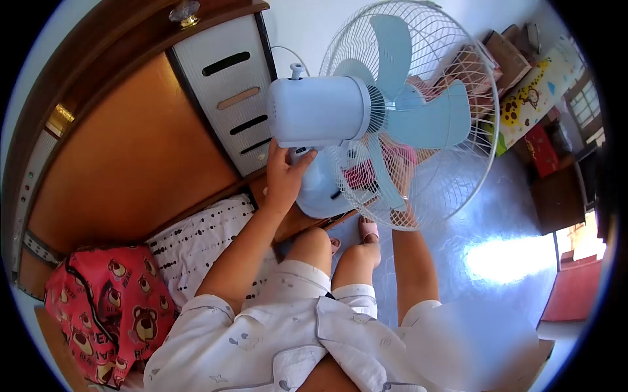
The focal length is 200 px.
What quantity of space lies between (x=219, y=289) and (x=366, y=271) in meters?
0.457

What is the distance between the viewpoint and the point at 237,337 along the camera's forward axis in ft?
0.651

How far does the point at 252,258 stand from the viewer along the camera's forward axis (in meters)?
0.332

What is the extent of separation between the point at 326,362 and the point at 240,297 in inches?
7.97

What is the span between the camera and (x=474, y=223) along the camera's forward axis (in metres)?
1.230

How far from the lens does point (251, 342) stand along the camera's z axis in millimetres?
194

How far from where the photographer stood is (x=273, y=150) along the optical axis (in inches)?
13.45

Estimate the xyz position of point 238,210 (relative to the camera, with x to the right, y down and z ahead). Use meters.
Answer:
(-0.221, 0.060, 0.647)

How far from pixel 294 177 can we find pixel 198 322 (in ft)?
0.902

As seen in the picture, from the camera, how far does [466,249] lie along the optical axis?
110.3cm

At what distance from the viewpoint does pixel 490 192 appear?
1457 mm

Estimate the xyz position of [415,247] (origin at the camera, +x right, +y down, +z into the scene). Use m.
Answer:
(0.227, 0.113, 0.360)

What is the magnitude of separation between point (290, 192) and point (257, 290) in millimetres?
406

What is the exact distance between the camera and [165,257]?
0.584m

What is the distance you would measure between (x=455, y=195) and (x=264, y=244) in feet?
4.890

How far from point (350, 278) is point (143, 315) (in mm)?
626

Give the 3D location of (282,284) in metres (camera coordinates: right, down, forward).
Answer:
(-0.060, 0.240, 0.489)

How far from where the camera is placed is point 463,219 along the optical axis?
1.250 metres
